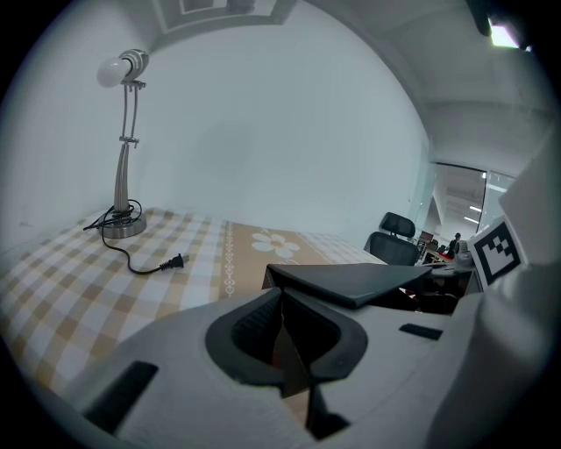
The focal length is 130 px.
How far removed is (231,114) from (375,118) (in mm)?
939

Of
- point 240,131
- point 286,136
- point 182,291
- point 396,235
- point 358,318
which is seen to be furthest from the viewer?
point 396,235

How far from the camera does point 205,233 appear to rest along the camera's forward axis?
388 millimetres

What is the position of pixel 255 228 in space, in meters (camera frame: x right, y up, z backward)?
(-0.108, -0.023, -0.560)

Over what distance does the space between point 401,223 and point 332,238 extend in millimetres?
863

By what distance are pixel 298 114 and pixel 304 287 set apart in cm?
67.8

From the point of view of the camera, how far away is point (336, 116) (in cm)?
55.8

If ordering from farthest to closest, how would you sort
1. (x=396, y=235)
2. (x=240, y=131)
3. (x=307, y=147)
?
(x=396, y=235)
(x=307, y=147)
(x=240, y=131)

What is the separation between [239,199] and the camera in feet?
1.751

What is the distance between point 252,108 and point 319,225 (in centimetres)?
66.1

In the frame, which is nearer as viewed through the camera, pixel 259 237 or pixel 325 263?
pixel 325 263

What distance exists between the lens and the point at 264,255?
36.3cm

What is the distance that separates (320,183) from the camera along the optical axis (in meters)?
0.651

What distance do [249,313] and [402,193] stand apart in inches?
64.66

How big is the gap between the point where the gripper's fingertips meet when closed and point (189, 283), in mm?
195

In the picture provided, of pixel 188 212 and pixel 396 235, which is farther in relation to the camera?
pixel 396 235

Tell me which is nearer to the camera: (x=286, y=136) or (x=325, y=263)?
(x=325, y=263)

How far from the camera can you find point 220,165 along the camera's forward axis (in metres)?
0.464

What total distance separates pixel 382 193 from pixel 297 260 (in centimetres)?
99.1

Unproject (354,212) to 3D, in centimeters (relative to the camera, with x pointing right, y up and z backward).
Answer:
(49.7, 7.0, -81.9)

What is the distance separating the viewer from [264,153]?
509 millimetres

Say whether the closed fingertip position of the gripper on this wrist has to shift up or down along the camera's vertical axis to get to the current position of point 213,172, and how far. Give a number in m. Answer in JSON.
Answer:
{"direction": "up", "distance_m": 0.251}

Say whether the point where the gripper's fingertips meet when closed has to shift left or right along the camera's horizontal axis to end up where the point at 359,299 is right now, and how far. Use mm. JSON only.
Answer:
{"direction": "right", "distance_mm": 43}

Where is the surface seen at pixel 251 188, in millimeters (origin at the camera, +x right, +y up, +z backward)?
(-124, 147, -536)

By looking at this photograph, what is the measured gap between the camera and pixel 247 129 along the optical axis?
0.453 m

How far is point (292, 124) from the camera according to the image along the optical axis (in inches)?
19.86

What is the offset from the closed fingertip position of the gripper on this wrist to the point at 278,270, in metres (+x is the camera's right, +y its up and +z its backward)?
(-0.010, 0.004, -0.021)
